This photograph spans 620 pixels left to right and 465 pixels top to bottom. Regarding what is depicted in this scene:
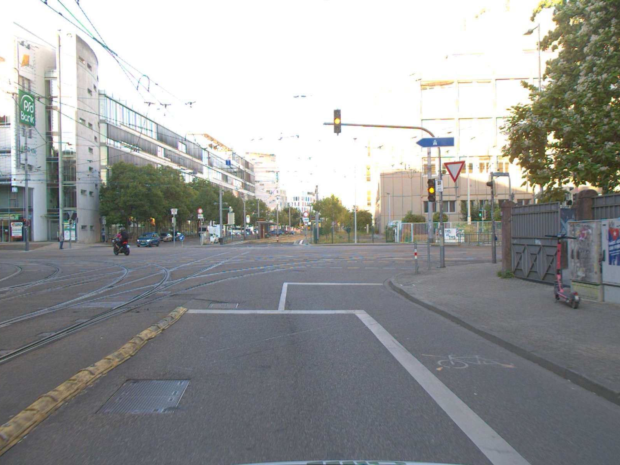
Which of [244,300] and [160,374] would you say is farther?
[244,300]

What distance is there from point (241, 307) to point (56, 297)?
212 inches

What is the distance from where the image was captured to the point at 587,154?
70.4ft

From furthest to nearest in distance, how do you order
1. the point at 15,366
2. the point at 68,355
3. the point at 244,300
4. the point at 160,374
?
the point at 244,300
the point at 68,355
the point at 15,366
the point at 160,374

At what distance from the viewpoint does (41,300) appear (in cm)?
1491

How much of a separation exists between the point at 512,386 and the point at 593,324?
3.44 m

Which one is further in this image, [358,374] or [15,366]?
[15,366]

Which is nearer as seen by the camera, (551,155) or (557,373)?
(557,373)

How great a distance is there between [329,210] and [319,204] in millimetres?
1793

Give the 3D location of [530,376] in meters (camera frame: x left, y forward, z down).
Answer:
(-2.37, 6.69, 1.48)

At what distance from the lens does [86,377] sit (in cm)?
637

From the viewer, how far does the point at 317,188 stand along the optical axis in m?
76.0

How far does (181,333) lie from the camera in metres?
9.58

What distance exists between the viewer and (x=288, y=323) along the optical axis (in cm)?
1070

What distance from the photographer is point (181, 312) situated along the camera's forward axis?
37.6 ft

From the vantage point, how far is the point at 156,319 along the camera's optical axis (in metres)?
11.1

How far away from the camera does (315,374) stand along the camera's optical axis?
694 cm

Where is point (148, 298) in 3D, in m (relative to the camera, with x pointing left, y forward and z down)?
(3.81, 14.85, 1.49)

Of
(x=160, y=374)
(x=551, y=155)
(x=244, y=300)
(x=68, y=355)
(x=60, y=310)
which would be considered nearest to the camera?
(x=160, y=374)

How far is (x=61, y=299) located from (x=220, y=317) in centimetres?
559

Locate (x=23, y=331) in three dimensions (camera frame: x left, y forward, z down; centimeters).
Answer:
(457, 1009, 150)

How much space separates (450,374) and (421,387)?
621 mm

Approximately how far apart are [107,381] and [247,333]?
11.0 ft
